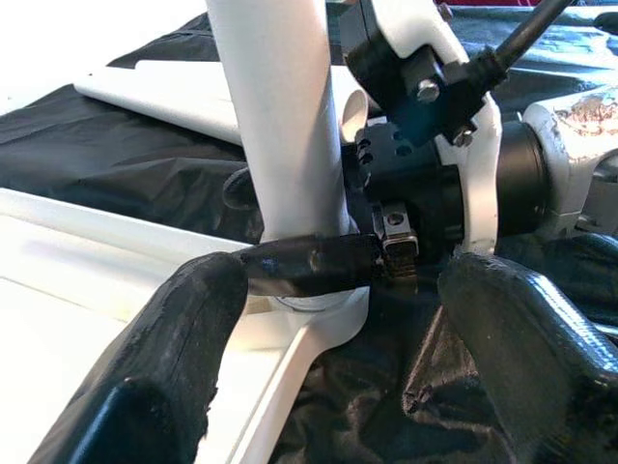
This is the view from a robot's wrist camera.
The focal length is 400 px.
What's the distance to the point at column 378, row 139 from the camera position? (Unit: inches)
6.3 in
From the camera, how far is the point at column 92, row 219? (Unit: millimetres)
249 mm
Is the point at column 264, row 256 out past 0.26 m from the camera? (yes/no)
no
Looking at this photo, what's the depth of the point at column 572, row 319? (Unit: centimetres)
6.4 cm
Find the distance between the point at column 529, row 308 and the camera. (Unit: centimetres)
6.8 cm
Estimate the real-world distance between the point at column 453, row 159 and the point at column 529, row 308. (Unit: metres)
0.081 m
